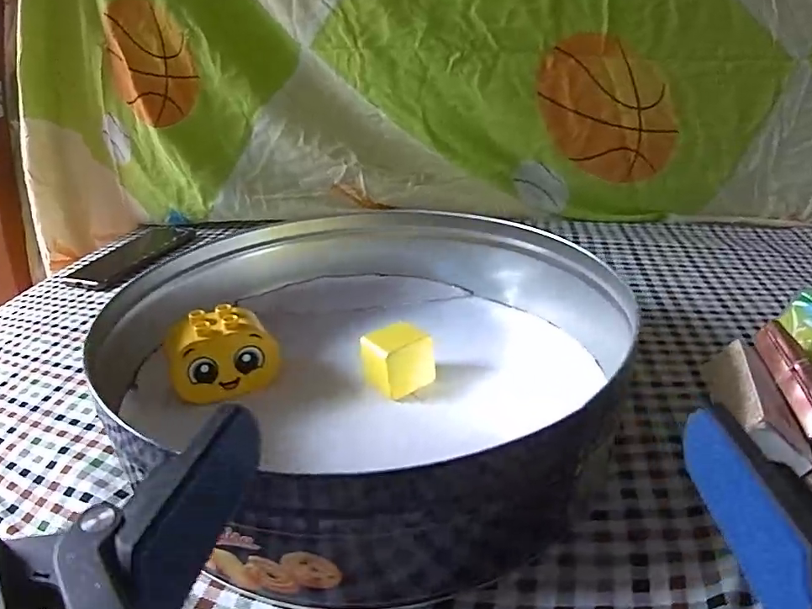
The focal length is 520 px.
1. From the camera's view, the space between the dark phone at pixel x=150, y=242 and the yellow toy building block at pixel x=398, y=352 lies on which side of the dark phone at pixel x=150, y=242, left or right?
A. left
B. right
B
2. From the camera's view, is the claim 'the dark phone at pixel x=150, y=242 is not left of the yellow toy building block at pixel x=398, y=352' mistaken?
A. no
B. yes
B
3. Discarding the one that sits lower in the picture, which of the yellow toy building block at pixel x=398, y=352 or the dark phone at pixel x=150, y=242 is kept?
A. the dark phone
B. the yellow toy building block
A
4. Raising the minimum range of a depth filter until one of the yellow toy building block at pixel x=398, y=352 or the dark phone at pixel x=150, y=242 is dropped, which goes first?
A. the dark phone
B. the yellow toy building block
B
